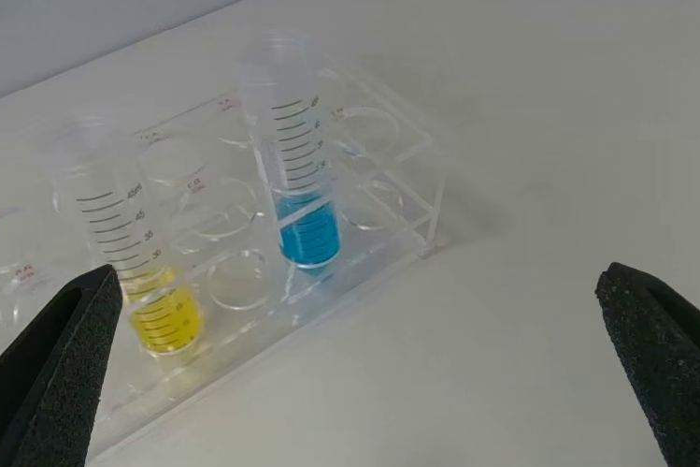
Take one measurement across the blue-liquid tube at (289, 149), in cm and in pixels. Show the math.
Physical span ≈ 2.8 cm
Endpoints: (256, 153), (327, 146)
Span in pixels = √((327 - 256)² + (153 - 146)²) = 71 px
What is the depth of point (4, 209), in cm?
34.3
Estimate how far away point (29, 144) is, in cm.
37.1
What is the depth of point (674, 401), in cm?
9.4
